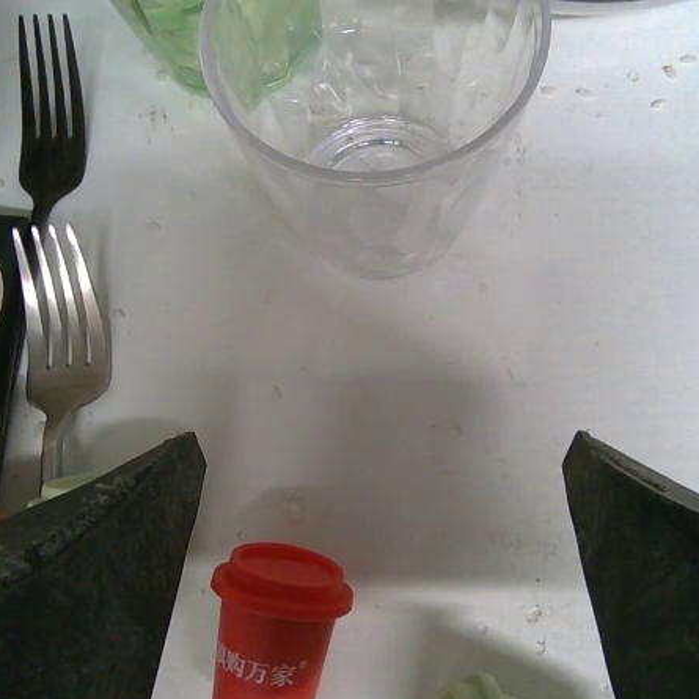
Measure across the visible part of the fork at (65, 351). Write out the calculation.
Real size ≈ 2.6 cm
Endpoints: (26, 355), (109, 348)
Apparent size = sqrt((109 - 26)^2 + (355 - 348)^2) = 83 px
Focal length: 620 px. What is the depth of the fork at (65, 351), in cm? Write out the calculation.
Distance from the camera = focal length * real size / apparent size = 620 * 2.6 / 83 = 19.4 cm
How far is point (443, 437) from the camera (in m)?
0.18
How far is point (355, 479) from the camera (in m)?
0.18
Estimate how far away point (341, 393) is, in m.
0.19
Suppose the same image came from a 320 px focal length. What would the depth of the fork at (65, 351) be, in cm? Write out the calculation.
Distance from the camera = focal length * real size / apparent size = 320 * 2.6 / 83 = 10.0 cm
